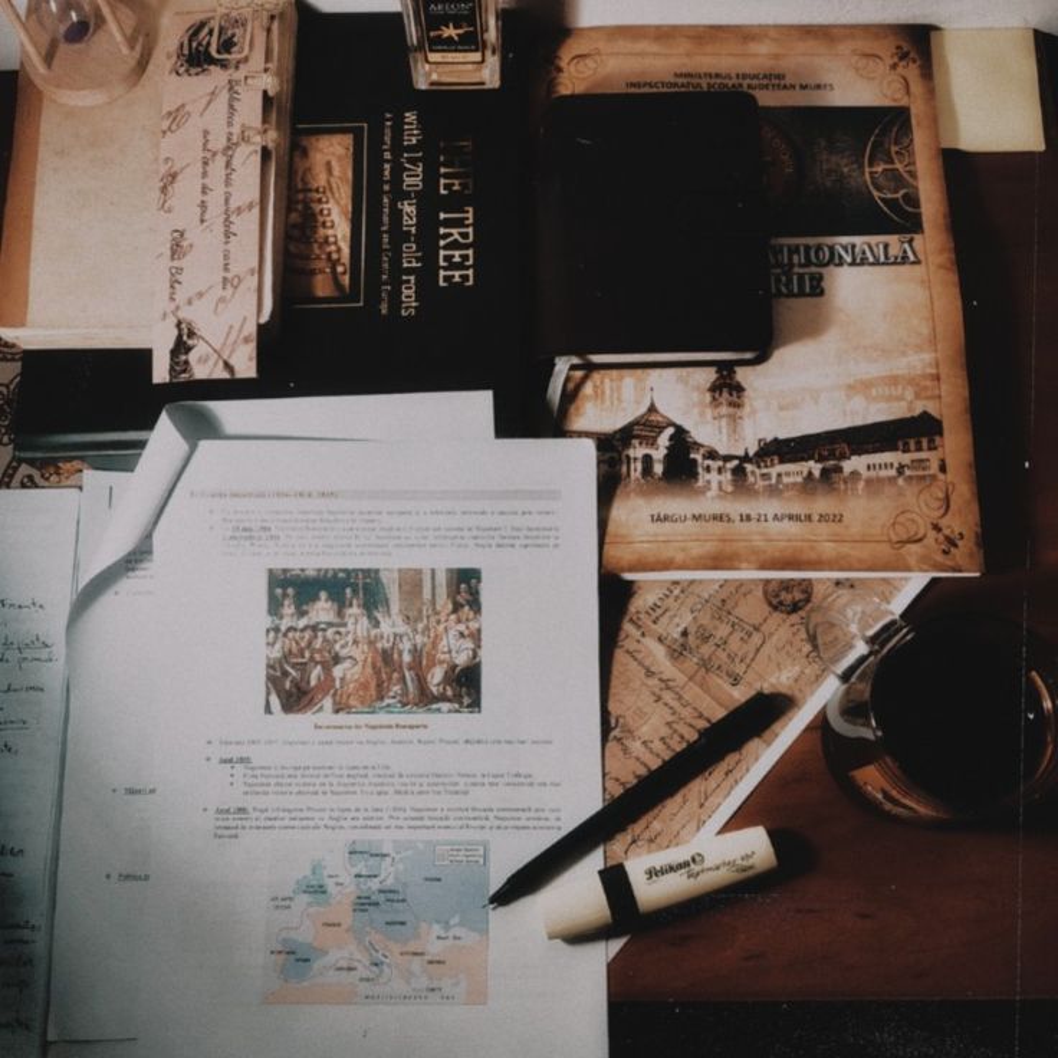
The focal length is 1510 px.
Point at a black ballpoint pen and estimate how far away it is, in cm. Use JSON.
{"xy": [650, 789], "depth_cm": 67.0}
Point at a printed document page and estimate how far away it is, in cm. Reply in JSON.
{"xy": [131, 680], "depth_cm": 68.3}
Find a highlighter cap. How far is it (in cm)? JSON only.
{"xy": [575, 907], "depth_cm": 65.5}
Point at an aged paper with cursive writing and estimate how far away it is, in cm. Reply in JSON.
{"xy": [707, 682], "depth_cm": 68.6}
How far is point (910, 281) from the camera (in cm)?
71.3
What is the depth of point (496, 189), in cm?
71.1
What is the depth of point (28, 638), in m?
0.693
